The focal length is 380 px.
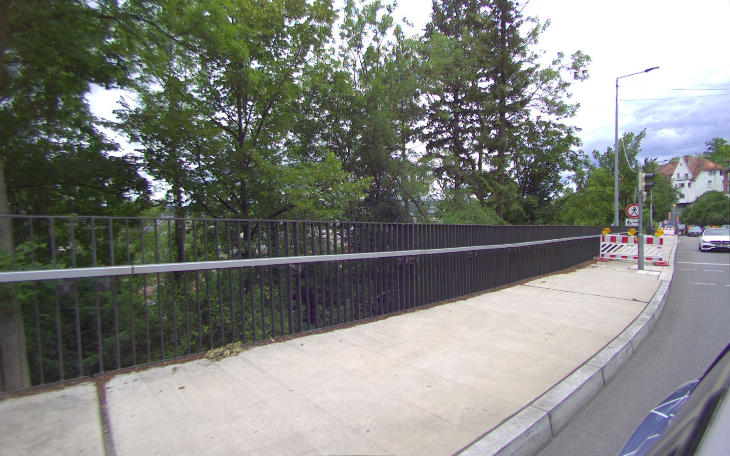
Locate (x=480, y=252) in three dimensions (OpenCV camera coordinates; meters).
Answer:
(2.36, 0.55, 7.39)

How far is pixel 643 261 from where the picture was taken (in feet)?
41.9

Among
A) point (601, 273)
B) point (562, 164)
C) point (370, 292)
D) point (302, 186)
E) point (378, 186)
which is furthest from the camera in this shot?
point (562, 164)

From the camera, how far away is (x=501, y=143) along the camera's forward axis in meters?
16.5

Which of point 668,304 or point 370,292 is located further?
point 370,292

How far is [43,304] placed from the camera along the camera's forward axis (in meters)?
6.12

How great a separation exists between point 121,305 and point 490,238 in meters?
14.3

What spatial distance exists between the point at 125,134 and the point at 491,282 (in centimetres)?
941

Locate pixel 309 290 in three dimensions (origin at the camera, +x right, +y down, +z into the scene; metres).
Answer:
(-2.49, 3.14, 18.47)

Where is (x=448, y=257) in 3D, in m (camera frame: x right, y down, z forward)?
(1.53, 0.56, 6.55)

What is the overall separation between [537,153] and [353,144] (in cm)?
1069

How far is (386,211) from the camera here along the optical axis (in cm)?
1652

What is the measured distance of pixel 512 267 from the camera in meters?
8.51

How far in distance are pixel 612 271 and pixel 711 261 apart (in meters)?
7.59

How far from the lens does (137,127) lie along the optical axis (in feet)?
31.9

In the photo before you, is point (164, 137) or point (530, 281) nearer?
point (530, 281)

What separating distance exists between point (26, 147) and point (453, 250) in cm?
1166

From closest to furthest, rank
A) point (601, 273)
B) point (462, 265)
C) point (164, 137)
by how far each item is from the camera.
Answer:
1. point (462, 265)
2. point (164, 137)
3. point (601, 273)

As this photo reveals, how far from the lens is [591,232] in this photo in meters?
15.3

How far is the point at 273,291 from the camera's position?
12.3m

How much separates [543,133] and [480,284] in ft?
49.5

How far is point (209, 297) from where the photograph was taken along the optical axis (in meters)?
19.3

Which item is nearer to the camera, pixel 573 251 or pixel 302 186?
pixel 302 186
